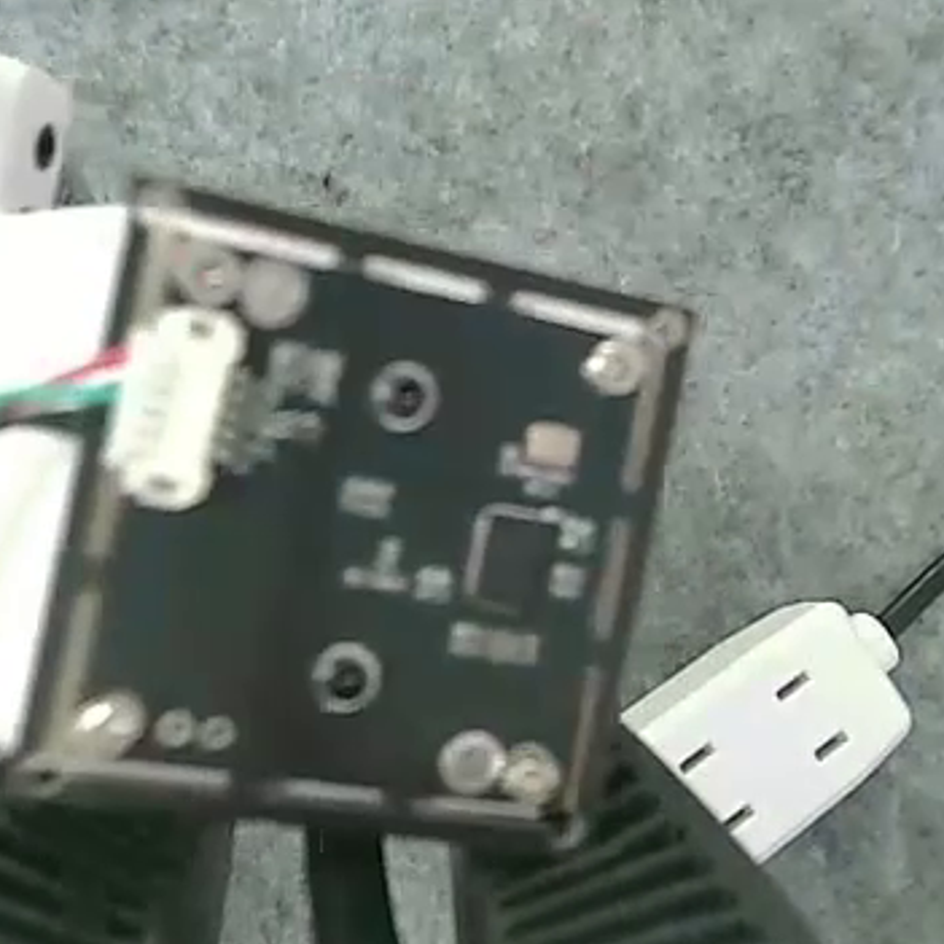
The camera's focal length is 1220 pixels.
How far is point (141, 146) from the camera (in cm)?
24.5
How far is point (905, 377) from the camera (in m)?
0.246
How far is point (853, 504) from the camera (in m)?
0.242
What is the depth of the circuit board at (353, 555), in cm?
8.3
